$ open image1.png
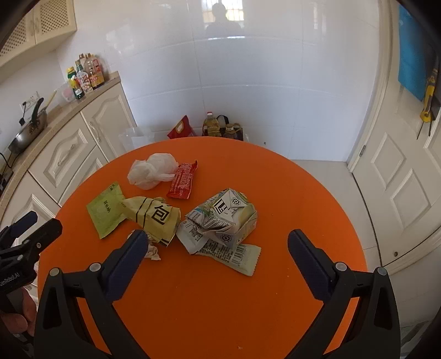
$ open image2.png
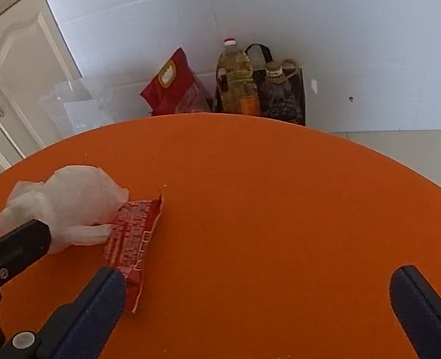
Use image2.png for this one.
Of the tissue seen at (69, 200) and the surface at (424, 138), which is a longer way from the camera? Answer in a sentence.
Comparing how far the tissue seen at (69, 200) and the surface at (424, 138) are from the camera, the farther is the surface at (424, 138).

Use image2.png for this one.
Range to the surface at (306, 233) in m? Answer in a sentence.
Seen from the camera, the surface at (306, 233) lies at a depth of 0.170 m.

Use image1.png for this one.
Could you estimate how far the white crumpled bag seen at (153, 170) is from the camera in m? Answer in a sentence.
The white crumpled bag seen at (153, 170) appears at a camera distance of 0.233 m.

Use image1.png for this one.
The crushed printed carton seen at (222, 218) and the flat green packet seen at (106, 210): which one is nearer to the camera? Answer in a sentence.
Of the flat green packet seen at (106, 210) and the crushed printed carton seen at (222, 218), the one nearer the lens is the crushed printed carton.

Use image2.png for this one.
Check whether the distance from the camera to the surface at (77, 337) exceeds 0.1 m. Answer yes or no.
no

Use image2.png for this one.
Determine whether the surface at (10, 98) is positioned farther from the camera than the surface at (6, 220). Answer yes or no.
yes

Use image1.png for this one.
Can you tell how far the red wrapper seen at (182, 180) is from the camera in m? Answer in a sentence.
The red wrapper seen at (182, 180) is at a depth of 0.249 m.

